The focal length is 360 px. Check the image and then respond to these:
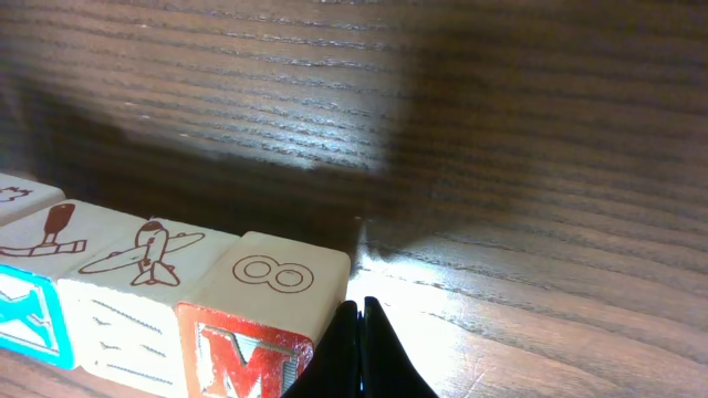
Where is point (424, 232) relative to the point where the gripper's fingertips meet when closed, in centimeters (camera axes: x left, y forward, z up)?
(-2.1, 0.9, 2.5)

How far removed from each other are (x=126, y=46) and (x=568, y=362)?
160 millimetres

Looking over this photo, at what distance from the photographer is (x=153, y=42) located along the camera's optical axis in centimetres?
9.9

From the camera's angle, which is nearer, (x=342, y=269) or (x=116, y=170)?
(x=342, y=269)

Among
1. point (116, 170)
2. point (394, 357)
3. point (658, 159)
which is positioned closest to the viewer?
point (394, 357)

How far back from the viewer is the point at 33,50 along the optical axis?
0.11 m

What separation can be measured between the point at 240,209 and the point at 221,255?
2.2cm

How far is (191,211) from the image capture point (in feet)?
0.39

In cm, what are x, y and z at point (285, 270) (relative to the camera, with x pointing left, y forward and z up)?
(1.6, 9.0, -1.8)

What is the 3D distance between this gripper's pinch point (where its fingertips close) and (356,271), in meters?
0.02

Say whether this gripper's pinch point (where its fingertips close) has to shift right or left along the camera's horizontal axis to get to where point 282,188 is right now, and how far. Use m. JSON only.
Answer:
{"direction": "left", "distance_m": 0.020}

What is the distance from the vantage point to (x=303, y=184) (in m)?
0.11

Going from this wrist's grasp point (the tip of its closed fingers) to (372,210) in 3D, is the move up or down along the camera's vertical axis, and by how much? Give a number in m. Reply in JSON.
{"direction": "up", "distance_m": 0.031}

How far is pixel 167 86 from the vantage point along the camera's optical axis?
10.3 cm

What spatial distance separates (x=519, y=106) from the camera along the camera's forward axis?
0.09m

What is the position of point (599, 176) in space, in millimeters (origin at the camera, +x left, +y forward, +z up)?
(-62, 89, 5)

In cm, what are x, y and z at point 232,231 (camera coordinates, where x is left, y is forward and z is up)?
(3.8, 11.7, -1.1)

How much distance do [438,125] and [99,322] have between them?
0.10 metres

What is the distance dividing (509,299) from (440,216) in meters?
0.03

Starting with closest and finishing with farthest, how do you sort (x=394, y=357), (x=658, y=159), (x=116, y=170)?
(x=394, y=357) → (x=658, y=159) → (x=116, y=170)

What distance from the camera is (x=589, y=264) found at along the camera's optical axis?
0.10 m

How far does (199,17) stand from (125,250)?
6.4 centimetres

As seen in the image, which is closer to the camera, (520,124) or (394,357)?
(394,357)

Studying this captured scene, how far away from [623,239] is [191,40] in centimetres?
12.6

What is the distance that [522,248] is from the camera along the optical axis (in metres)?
0.10

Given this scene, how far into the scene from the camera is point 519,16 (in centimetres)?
8.1

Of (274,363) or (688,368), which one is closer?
(274,363)
